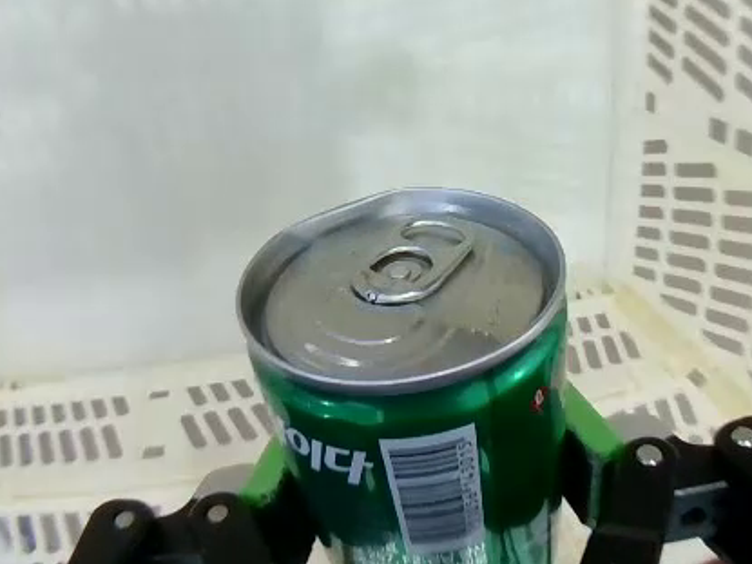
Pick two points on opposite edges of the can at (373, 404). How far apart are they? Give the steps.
True size ~ 4.6 cm
Endpoints: (269, 404), (560, 404)
Apparent size = 560 - 269 = 291 px
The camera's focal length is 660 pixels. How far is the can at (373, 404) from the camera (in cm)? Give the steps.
Depth = focal length * true size / apparent size = 660 * 4.6 / 291 = 10.4 cm
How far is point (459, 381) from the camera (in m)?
0.09
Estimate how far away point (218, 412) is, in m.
0.29
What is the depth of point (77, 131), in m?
0.28
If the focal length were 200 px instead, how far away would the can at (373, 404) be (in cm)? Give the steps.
Depth = focal length * true size / apparent size = 200 * 4.6 / 291 = 3.2 cm
